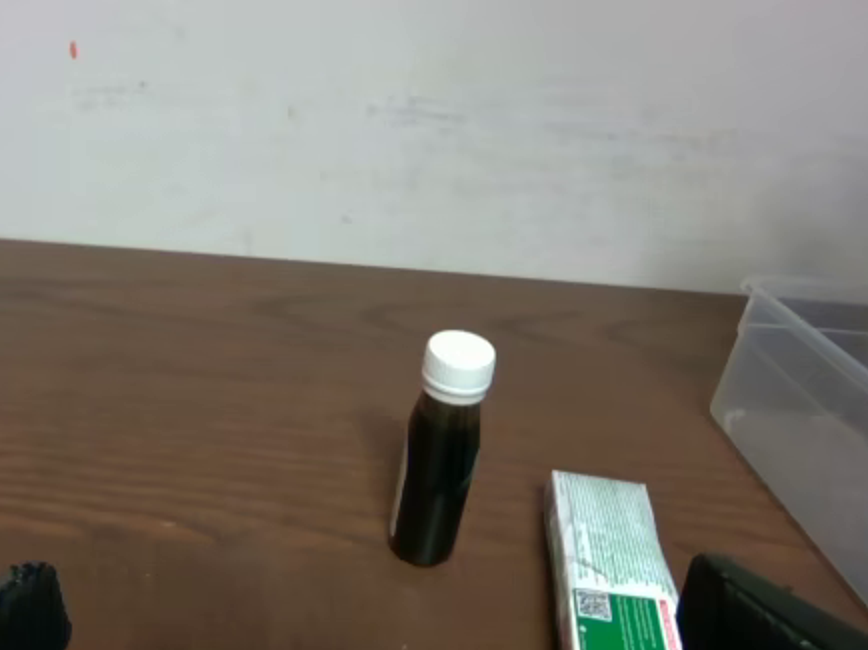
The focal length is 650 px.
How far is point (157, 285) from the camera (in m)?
0.547
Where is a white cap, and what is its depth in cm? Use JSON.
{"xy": [461, 351], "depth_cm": 27.2}
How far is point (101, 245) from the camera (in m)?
0.599
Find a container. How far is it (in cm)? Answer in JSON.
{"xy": [853, 403], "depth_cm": 32.8}
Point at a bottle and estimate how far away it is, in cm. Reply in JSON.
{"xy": [443, 439], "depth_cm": 28.1}
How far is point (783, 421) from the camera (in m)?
0.378
